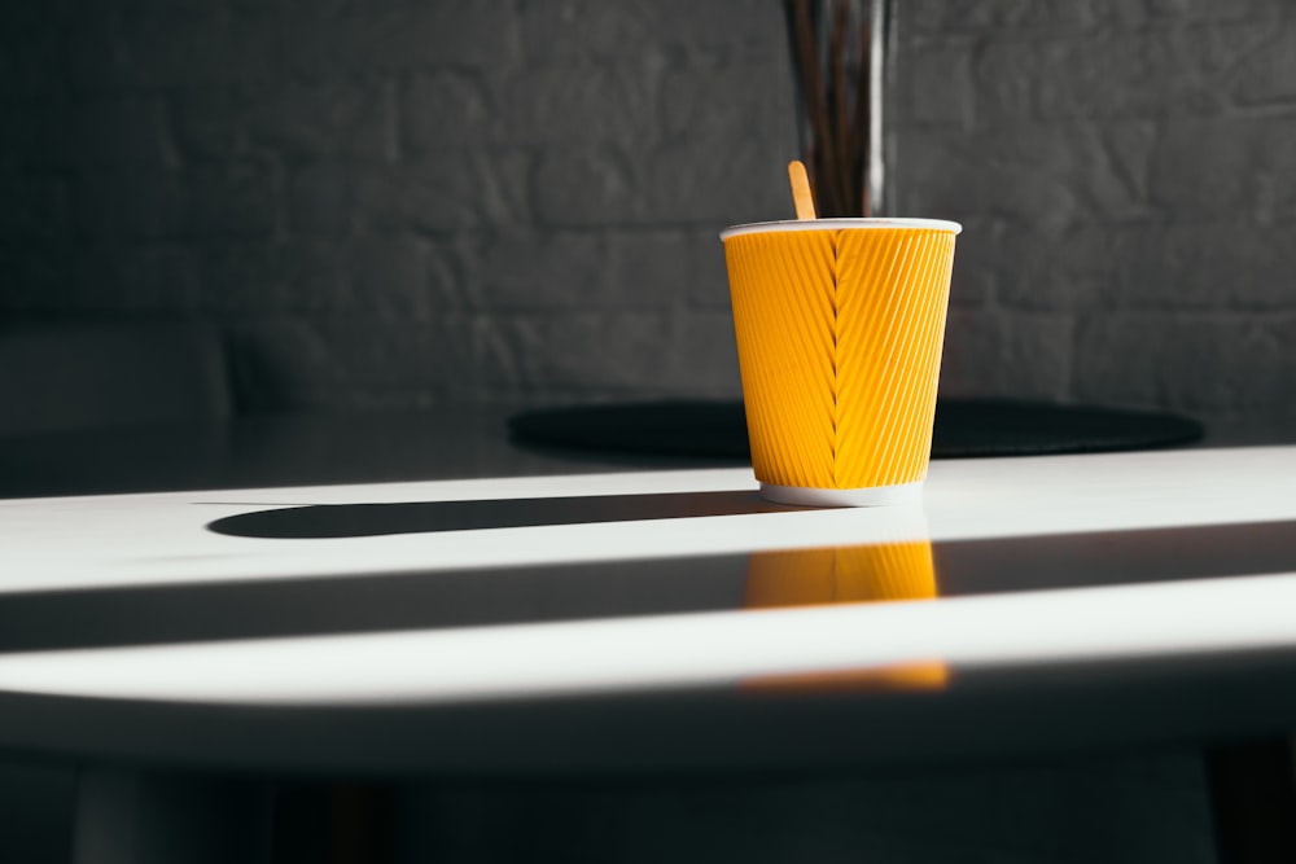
Need the bigger of the dark round placemat and the white cup lid rim.
1. the white cup lid rim 2. the dark round placemat
2
Can u tell how long the white cup base is
1. 12 cm 2. 6 cm 3. 3 cm 4. 25 cm
2
Please work out how wide the yellow paper cup is.
1. 2 cm 2. 7 cm 3. 4 cm
2
So how long's the yellow paper cup?
1. 17 cm 2. 10 cm 3. 30 cm 4. 54 cm
2
